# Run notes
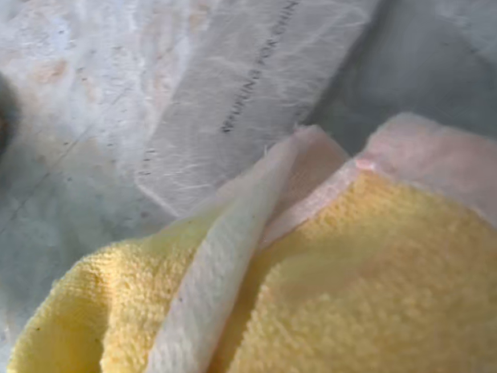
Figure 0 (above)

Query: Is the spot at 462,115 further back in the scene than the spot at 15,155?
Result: No
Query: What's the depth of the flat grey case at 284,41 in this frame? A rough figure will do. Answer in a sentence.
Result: It's roughly 194 mm from the lens.
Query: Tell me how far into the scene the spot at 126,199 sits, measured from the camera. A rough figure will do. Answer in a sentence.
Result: The spot at 126,199 sits about 245 mm away.
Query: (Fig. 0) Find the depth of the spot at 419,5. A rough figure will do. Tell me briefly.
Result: Looks like 217 mm.
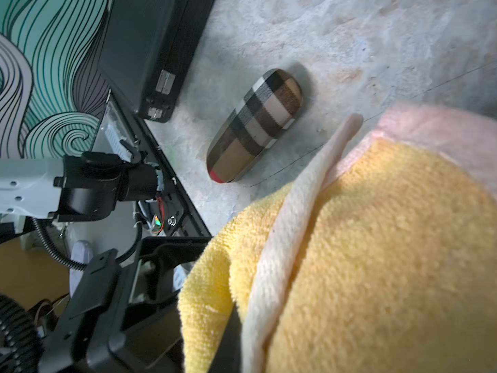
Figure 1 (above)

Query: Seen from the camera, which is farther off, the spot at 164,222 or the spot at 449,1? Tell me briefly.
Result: Farther: the spot at 164,222
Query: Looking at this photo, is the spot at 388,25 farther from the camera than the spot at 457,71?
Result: Yes
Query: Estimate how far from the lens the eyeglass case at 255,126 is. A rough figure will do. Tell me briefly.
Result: Roughly 272 mm.
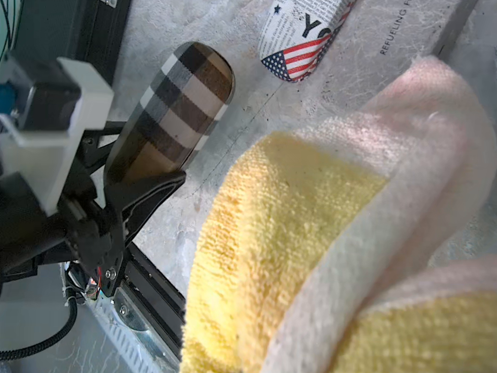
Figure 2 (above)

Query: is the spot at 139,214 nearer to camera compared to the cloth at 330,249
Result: No
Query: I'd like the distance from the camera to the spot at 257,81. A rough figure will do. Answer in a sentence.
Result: It's roughly 336 mm from the lens.
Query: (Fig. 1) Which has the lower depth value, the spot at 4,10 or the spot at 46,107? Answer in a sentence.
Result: The spot at 4,10 sits closer.
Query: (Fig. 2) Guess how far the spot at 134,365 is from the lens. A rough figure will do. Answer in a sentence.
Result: I'd estimate 427 mm.
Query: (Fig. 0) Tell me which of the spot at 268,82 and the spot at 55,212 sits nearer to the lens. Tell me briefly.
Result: Going with the spot at 268,82.
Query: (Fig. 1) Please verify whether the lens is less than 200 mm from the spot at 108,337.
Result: Yes
